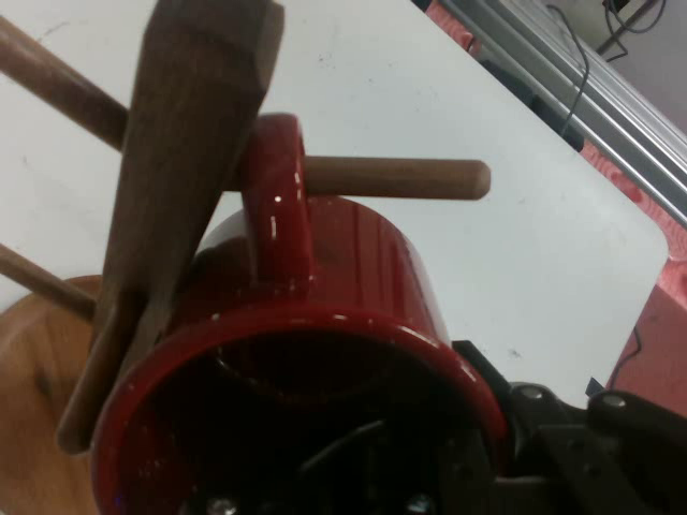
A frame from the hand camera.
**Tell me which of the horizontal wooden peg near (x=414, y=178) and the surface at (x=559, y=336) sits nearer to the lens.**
the horizontal wooden peg near (x=414, y=178)

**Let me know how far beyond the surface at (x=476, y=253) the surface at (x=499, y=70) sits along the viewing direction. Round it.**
34 cm

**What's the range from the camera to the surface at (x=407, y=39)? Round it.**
62 cm

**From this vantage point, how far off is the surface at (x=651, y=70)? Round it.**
93 cm

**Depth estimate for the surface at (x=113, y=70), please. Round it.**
48 cm

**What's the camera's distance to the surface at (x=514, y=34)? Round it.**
79 cm

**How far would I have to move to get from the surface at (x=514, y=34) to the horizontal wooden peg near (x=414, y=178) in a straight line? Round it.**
72 cm

